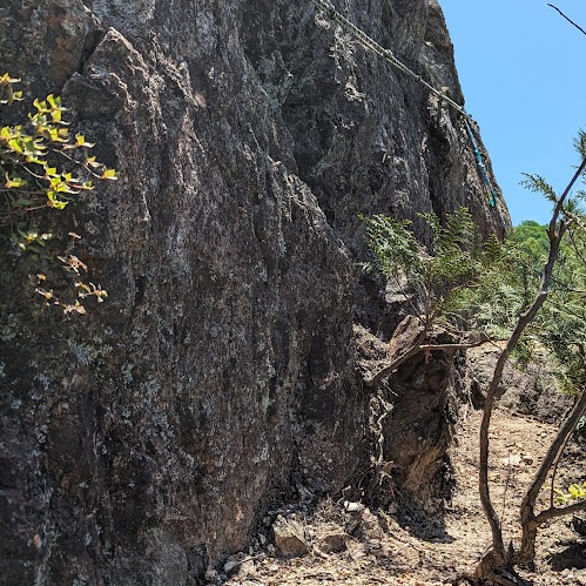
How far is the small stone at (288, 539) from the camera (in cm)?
388.1
